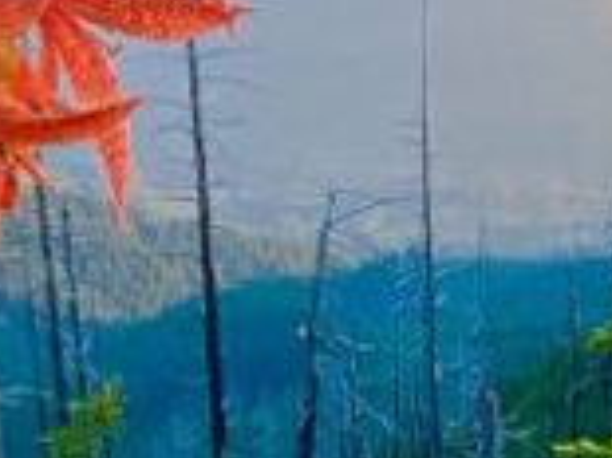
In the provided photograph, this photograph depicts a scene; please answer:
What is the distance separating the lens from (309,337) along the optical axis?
38877 millimetres

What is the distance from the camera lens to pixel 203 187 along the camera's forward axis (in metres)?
34.9

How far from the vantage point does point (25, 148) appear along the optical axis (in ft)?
3.10

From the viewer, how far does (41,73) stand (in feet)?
3.38

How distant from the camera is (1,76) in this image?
980 mm
